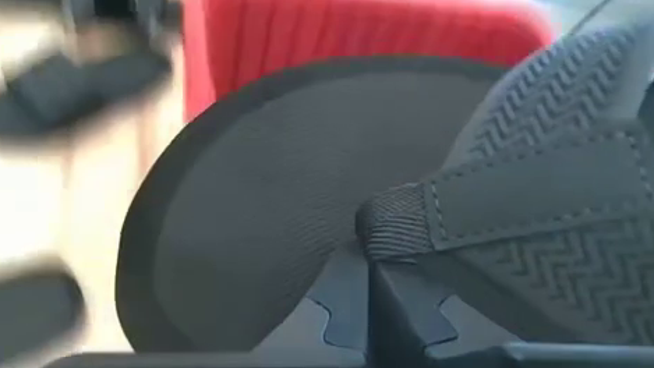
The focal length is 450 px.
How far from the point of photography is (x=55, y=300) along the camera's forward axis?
418 millimetres

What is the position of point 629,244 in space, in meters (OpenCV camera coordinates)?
(0.049, 0.010, 0.073)

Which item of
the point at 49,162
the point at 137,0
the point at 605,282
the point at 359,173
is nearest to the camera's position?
the point at 605,282

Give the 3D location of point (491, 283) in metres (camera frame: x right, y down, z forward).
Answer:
(0.031, 0.019, 0.084)

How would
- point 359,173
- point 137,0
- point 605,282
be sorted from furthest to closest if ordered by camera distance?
point 137,0 > point 359,173 > point 605,282

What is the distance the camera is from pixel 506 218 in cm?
8.2

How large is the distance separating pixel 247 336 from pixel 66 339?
0.37 meters

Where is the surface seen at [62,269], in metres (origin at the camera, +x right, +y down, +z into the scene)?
(-0.255, 0.083, 0.433)

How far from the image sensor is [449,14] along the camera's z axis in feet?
1.82

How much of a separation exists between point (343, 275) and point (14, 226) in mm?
471

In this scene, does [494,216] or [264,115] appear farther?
[264,115]

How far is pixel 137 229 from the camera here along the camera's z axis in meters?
0.13

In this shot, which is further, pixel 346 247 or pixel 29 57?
pixel 29 57

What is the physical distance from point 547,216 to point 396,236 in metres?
0.03

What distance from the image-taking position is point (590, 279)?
0.08 m

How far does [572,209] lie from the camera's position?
0.253ft

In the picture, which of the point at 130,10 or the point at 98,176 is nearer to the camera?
the point at 98,176

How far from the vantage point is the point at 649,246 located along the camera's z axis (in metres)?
0.07

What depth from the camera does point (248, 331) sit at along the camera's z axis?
121 millimetres

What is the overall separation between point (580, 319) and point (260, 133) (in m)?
0.11

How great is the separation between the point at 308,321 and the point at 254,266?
2.59 inches

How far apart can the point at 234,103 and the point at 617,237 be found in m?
0.12

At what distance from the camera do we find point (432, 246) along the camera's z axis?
89 mm
